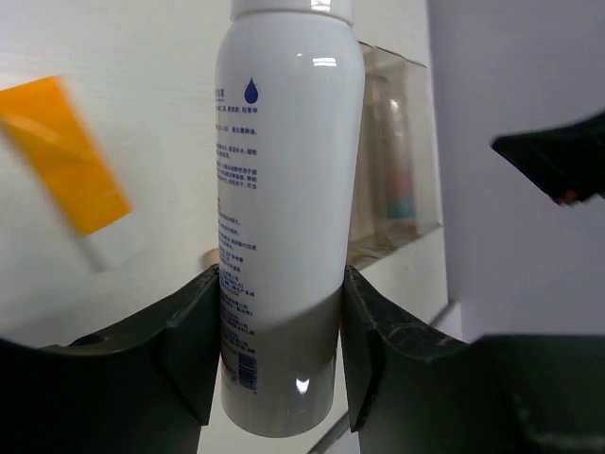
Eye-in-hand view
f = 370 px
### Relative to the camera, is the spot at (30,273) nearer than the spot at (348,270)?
No.

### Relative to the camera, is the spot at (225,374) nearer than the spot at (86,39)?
Yes.

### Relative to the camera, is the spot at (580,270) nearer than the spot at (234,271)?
No.

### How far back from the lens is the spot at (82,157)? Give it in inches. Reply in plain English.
Looks like 8.5 inches.

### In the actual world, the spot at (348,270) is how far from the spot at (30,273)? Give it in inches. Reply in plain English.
The distance is about 7.5 inches.

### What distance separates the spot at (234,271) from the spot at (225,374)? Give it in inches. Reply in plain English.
~1.6 inches

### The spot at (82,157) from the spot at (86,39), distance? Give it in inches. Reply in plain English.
Around 3.2 inches, point to point.

